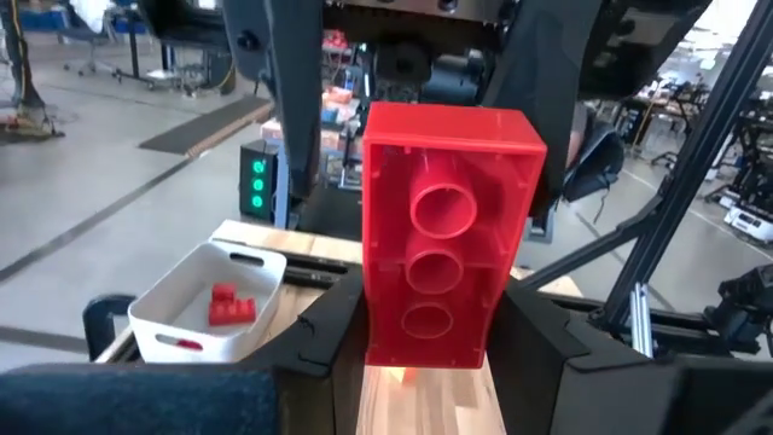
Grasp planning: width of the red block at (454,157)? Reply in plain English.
The red block at (454,157) has a width of 1.2 in.

